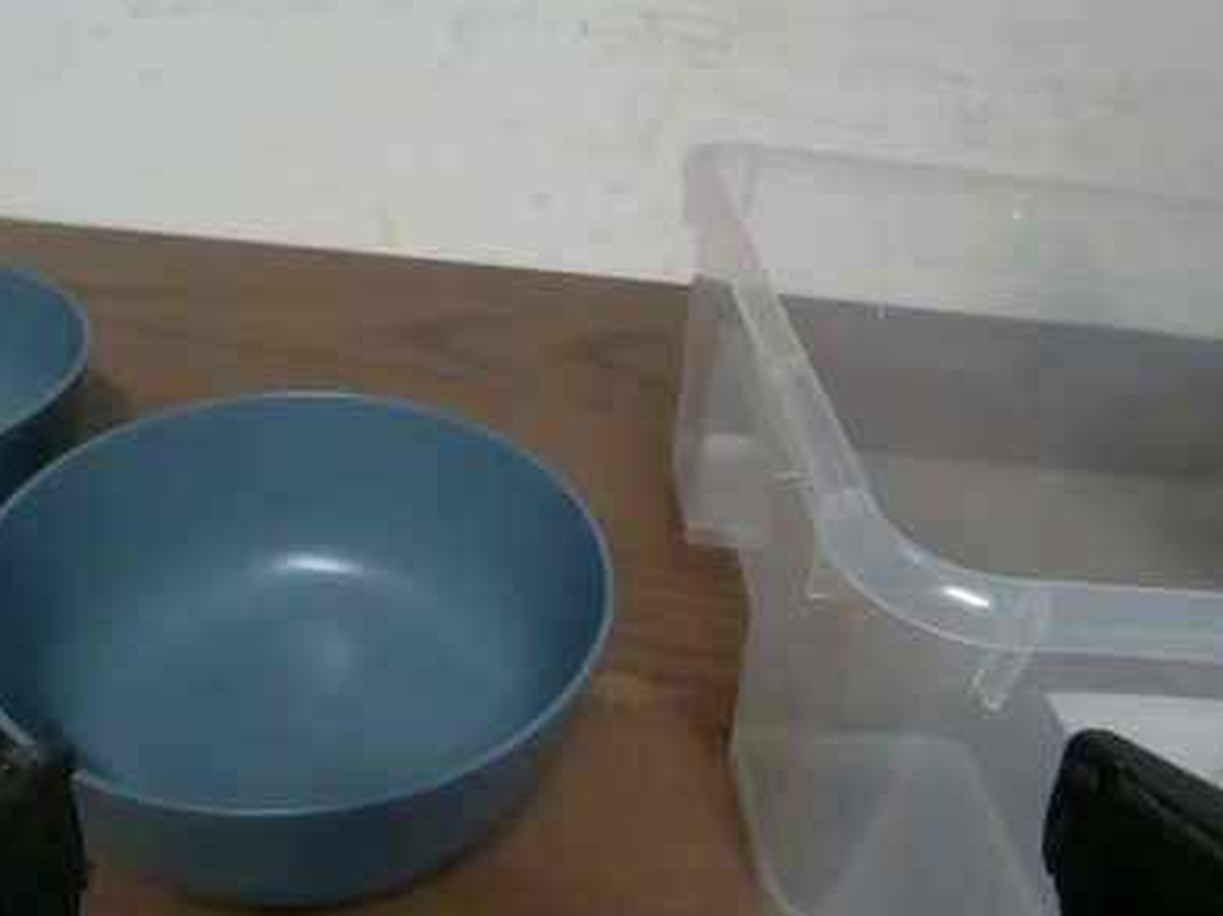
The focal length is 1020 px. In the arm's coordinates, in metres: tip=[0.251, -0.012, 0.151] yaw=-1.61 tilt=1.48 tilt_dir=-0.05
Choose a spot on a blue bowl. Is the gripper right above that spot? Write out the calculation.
Blue bowl: pixel (283, 604)
Where the gripper would land: below the picture
Offset right in the picture ~ -0.067 m
Offset up in the picture ~ 0.199 m
Picture right, in the arm's axes = (cos(yaw), sin(yaw)) = (cos(-1.61), sin(-1.61)) = (-0.039, -0.999)
Picture up, in the arm's axes = (-sin(yaw), cos(yaw)) = (0.999, -0.039)
Move = offset right * picture right + offset up * picture up = -0.067 * (-0.039, -0.999) + 0.199 * (0.999, -0.039) = (0.201, 0.059) m
Target = tip + move = (0.251, -0.012) + (0.201, 0.059) = (0.452, 0.047) m
Length of the move = sqrt(0.201**2 + 0.059**2) = 0.209 m
Lined up (within 0.02 m)? 0.209 >= 0.02, so no
